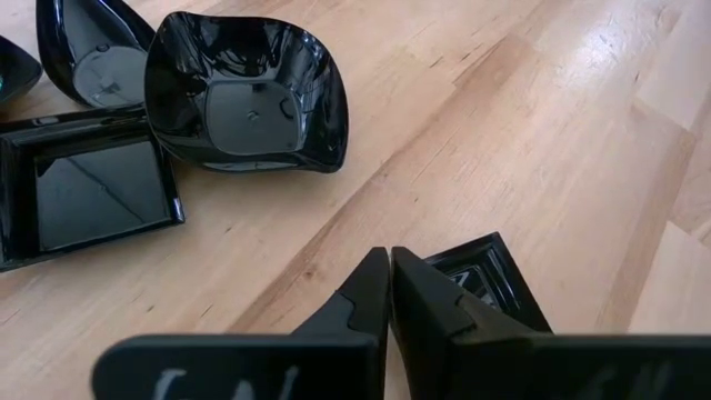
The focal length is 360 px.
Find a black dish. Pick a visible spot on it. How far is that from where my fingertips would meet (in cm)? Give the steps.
Where the fingertips would meet: at (391, 266), depth ≈ 11.0 cm
Black dish: at (248, 107), depth ≈ 18.0 cm
Forward = object depth - fingertip depth = 18.0 - 11.0 = 7.0 cm
Right of the fingertips ≈ -6.5 cm
Down from the fingertips ≈ -6.7 cm
Straight-line distance = sqrt(forward^2 + right^2 + down^2) = sqrt(7.0^2 + (-6.5)^2 + (-6.7)^2) = 11.7 cm
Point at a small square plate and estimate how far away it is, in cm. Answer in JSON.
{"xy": [478, 265], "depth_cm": 16.1}
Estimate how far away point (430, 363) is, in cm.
7.0
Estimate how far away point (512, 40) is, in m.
0.243
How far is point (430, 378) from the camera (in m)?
0.070
